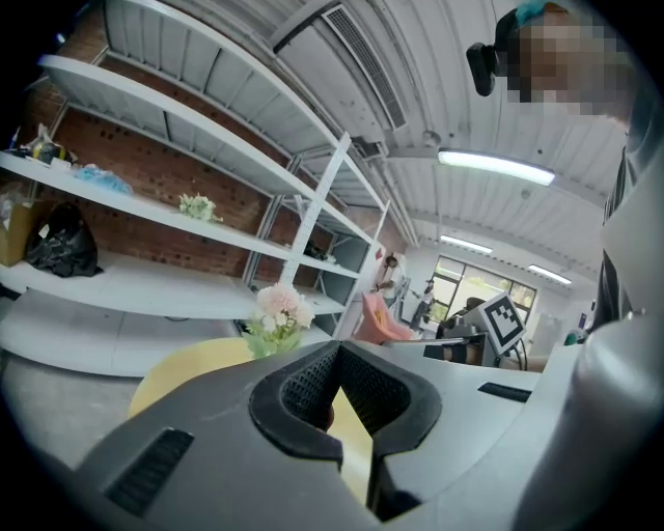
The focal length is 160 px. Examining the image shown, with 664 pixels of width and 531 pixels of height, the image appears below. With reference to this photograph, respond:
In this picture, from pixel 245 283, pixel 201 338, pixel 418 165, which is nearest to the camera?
pixel 201 338

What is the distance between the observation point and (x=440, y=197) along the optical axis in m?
2.434

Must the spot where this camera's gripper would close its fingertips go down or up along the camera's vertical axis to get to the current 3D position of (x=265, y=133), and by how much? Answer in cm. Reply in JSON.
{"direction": "up", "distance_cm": 115.6}

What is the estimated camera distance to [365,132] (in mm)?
1424

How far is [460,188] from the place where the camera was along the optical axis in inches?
76.64

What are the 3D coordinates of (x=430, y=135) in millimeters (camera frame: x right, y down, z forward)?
(857, -1181, 1047)

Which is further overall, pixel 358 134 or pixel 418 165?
pixel 418 165

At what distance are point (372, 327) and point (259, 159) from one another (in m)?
1.704

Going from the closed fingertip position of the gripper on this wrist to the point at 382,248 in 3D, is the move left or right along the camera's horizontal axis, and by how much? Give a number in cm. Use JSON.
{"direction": "right", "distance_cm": 64.5}

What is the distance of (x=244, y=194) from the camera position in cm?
117.0

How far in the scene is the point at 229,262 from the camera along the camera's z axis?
1.258 meters

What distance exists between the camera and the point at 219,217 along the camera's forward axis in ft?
3.549

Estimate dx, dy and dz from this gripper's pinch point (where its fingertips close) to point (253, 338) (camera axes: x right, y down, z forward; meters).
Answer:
(-0.163, 0.086, 0.152)

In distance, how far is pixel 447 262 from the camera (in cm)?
449.2

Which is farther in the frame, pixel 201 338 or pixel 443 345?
pixel 201 338

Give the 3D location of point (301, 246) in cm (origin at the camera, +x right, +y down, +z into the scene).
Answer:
(-22.3, -12.7, 101.6)

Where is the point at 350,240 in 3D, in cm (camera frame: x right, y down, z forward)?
(19.0, -32.5, 197.9)

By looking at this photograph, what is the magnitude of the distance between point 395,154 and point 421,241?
12.462 feet

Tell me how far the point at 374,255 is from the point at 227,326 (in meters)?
1.787

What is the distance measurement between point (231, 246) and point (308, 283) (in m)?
1.066

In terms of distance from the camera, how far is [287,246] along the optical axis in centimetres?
157.7

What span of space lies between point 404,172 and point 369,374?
2930 millimetres

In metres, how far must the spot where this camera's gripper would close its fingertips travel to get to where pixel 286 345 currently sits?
0.212

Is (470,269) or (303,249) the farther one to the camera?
(470,269)

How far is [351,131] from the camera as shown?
4.852ft

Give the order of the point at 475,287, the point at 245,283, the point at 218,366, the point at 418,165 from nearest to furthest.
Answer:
the point at 218,366, the point at 245,283, the point at 418,165, the point at 475,287

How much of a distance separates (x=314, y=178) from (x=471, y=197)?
98.75 inches
